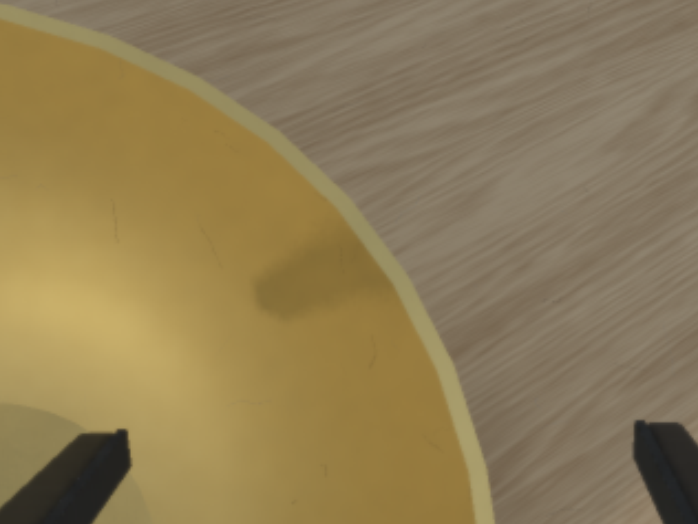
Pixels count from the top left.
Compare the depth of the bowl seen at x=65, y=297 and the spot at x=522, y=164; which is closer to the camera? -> the bowl seen at x=65, y=297
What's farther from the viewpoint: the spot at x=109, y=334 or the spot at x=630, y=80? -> the spot at x=630, y=80
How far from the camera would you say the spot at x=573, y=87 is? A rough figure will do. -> approximately 0.23 m
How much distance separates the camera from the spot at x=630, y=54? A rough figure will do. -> approximately 0.24 m
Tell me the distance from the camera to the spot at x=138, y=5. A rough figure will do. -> approximately 0.23 m
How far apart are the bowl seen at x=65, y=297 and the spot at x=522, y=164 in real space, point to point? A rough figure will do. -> approximately 0.13 m
